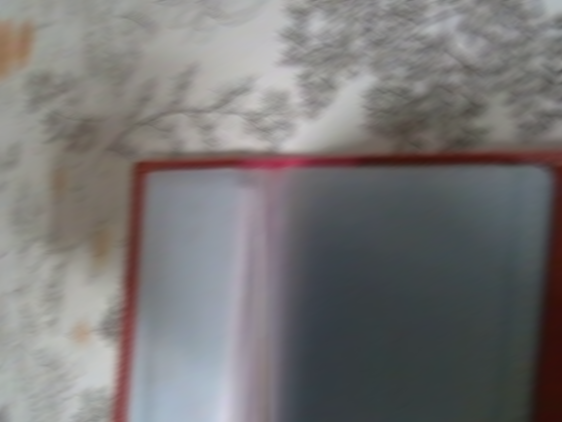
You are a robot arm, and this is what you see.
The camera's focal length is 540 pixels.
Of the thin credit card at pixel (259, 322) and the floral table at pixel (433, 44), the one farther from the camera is the thin credit card.
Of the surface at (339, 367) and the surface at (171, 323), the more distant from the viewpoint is the surface at (171, 323).
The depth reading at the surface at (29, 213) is 11.6 in.
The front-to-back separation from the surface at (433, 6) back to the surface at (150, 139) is 3.3 in.
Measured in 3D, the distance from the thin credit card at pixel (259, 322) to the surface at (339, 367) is 1.2 in.
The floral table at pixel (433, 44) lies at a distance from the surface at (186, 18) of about 4.0 in.
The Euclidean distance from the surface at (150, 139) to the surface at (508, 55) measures 5.2 in.
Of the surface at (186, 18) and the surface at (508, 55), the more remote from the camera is the surface at (186, 18).
